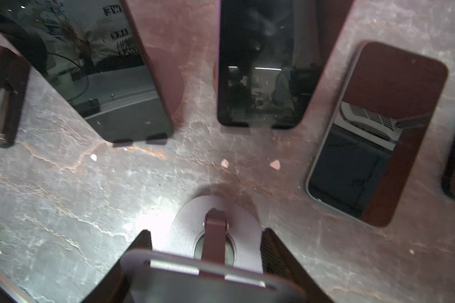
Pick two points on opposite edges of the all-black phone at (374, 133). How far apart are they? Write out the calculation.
True size: about 14.6 cm
Edges: (344, 213), (406, 51)
Size in pixels = sqrt((406 - 344)^2 + (213 - 51)^2) = 173 px
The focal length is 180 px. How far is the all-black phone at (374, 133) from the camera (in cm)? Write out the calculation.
Depth = focal length * true size / size in pixels = 180 * 14.6 / 173 = 15.2 cm
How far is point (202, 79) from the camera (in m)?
0.194
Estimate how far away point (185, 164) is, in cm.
18.5
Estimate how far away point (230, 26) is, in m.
0.107
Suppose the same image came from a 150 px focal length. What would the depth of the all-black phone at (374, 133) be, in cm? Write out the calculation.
Depth = focal length * true size / size in pixels = 150 * 14.6 / 173 = 12.7 cm
